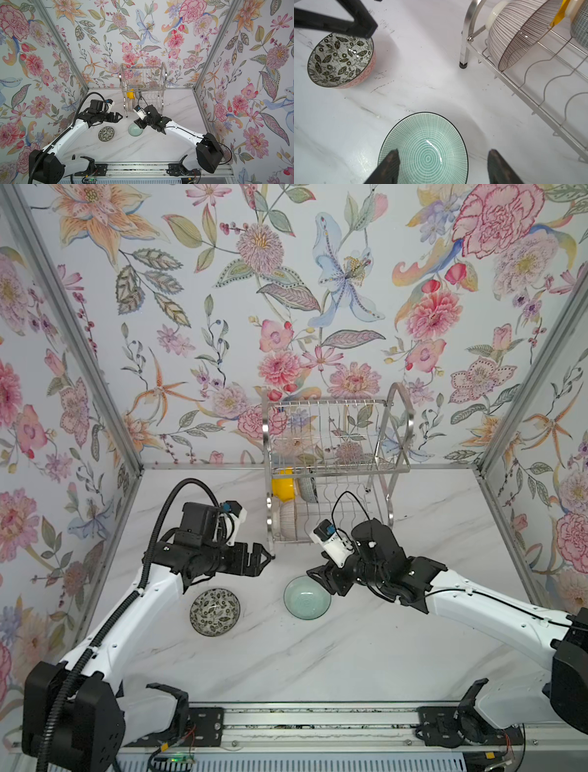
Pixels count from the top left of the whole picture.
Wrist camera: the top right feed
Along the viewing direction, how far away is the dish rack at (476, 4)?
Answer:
The dish rack at (476, 4) lies at roughly 18.2 centimetres from the camera.
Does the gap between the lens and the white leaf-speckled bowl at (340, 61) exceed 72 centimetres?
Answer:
no
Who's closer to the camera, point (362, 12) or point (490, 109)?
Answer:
In the depth comparison of point (362, 12) and point (490, 109), the closer one is point (362, 12).
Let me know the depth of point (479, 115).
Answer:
Point (479, 115) sits 27.2 centimetres from the camera.
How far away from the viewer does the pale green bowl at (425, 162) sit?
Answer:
The z-distance from the camera to the pale green bowl at (425, 162) is 25.4 centimetres.
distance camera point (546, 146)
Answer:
The range from the camera to point (546, 146) is 25.0 centimetres.
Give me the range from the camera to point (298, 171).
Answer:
Along the camera's viewing axis, point (298, 171) is 26.4 centimetres out.
